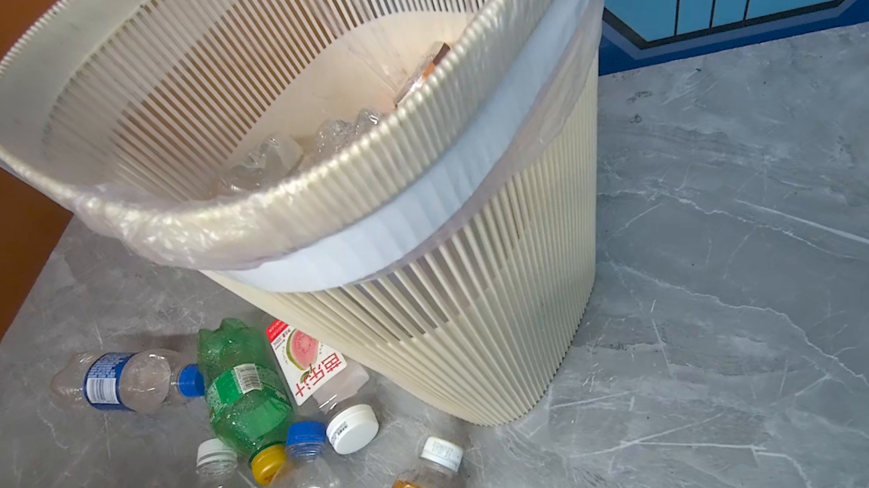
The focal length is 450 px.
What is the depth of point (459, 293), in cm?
19.5
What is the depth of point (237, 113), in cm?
30.6
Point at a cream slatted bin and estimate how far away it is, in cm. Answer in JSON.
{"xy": [262, 18], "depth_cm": 30.1}
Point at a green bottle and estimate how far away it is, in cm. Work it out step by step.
Pixel: (249, 402)
Opposite edges: (221, 321), (271, 479)
Size in the image = √((271 - 221)² + (479 - 321)²) = 166 px
Real size ≈ 15.4 cm
Depth = focal length × real size / size in the image = 450 × 15.4 / 166 = 41.7 cm
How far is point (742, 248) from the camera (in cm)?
39.6
